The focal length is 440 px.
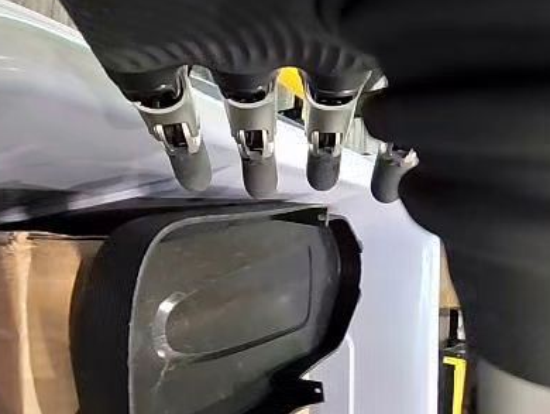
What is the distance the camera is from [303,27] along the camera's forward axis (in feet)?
0.24

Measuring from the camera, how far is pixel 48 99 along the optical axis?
16.0cm

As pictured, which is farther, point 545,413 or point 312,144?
point 312,144

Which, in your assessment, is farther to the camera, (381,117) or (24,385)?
(24,385)

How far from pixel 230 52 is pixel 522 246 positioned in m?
0.06

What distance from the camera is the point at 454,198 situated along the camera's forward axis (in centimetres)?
5.8

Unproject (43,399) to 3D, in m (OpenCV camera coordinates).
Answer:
(-0.088, 0.073, 0.160)

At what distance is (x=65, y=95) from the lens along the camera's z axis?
0.16 metres

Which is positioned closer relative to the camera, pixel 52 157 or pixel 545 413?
pixel 545 413

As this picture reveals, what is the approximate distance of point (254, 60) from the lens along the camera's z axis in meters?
0.09

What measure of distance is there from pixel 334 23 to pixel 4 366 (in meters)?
0.17

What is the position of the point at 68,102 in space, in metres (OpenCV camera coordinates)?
(-0.073, -0.036, 0.166)

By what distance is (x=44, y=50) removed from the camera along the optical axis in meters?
0.15

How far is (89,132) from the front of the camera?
18.9 centimetres

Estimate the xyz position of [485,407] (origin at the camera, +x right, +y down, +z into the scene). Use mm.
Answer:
(31, 30, 61)

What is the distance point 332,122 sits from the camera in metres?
0.16

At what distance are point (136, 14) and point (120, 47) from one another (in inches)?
0.56

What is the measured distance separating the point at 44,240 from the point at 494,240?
162 mm

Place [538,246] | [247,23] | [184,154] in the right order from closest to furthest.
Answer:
1. [538,246]
2. [247,23]
3. [184,154]

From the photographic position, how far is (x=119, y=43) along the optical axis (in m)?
0.09

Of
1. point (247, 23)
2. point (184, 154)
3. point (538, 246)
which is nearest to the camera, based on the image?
point (538, 246)

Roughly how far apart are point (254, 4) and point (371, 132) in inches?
0.99
